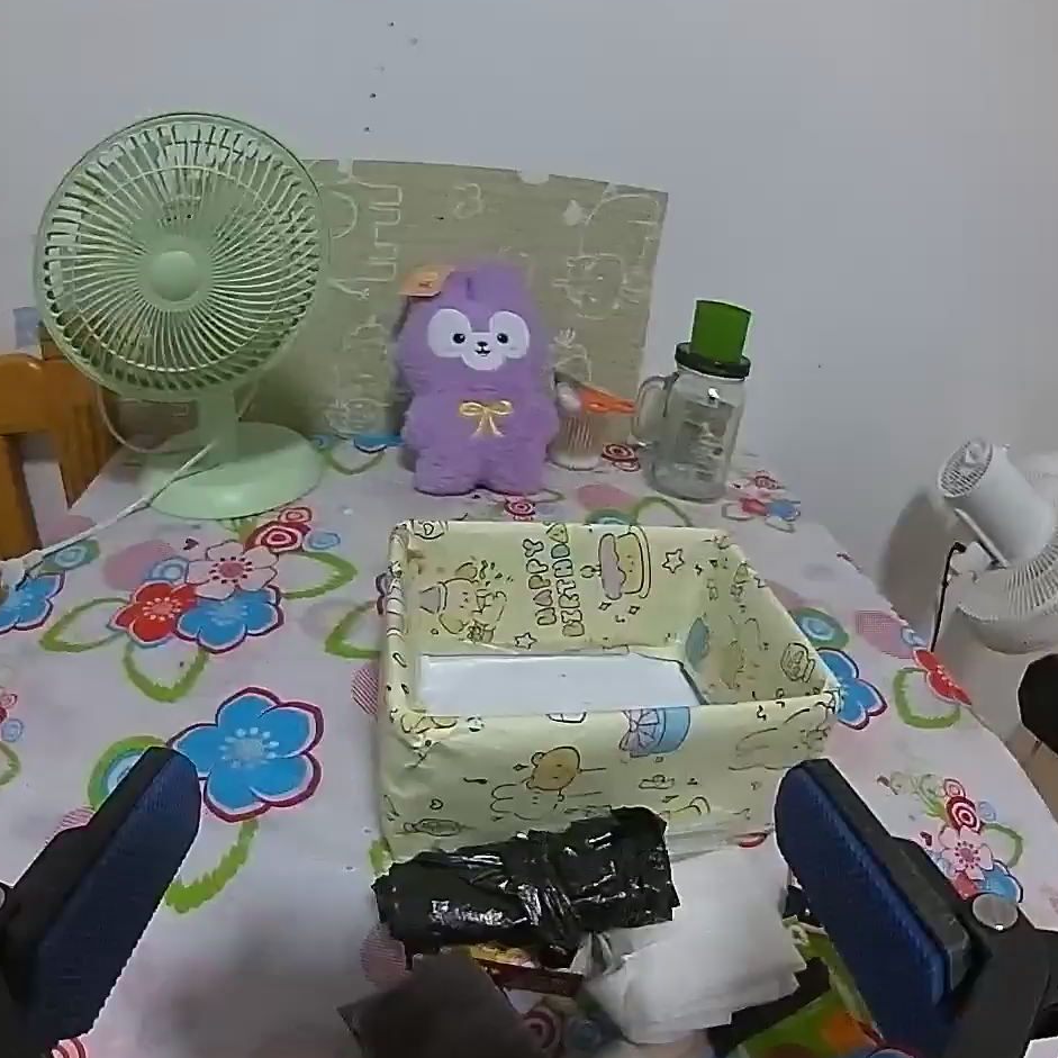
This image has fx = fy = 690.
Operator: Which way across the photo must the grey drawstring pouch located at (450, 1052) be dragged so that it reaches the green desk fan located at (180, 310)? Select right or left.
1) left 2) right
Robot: 1
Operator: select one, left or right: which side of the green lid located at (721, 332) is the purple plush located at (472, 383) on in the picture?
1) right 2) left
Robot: 2
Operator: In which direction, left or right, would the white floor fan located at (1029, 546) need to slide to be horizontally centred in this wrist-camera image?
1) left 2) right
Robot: 1
